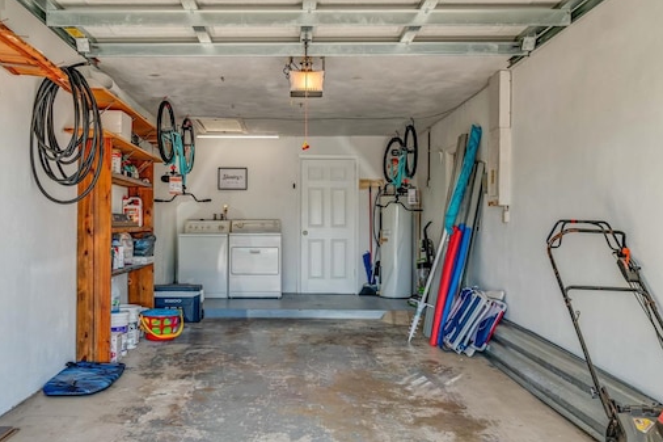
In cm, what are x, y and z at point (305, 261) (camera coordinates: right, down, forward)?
(-39, 61, 718)

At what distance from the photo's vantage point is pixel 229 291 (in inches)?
254

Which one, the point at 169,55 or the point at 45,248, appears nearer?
the point at 45,248

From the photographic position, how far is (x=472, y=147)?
4.74m

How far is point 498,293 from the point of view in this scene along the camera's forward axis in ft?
13.8

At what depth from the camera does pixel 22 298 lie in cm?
277

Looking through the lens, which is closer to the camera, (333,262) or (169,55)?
(169,55)

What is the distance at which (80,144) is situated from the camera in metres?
2.95

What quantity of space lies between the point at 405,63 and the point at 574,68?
128 centimetres

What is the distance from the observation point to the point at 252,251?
6.45m

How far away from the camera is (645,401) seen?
2363mm

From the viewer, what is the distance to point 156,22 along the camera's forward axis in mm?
3064

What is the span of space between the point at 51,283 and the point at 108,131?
120cm

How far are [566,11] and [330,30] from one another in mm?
1505

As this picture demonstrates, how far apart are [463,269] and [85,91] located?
351 cm

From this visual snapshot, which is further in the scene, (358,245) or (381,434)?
(358,245)

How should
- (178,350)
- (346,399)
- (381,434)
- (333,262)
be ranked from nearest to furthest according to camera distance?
(381,434) < (346,399) < (178,350) < (333,262)

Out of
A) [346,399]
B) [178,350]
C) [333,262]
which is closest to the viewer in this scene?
[346,399]

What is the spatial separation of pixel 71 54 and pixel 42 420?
2556 mm

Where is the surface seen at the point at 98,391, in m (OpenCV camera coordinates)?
(-1.54, 1.13, 3.06)

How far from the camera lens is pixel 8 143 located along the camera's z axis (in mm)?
2629

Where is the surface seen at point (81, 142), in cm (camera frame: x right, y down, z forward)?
(-158, -50, 292)

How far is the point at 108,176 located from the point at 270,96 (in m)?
1.91
